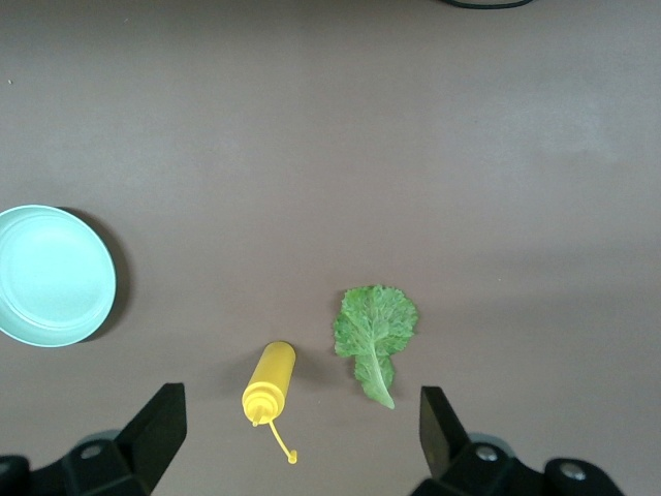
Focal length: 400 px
Query: To drag a cursor across this photo from the lettuce leaf to the yellow squeeze bottle at (264, 395), which way would you move the mouse, right or left?
Result: left
Query: If the lettuce leaf were slid left in the camera's view with the gripper held still, would the two get closer?
Result: yes
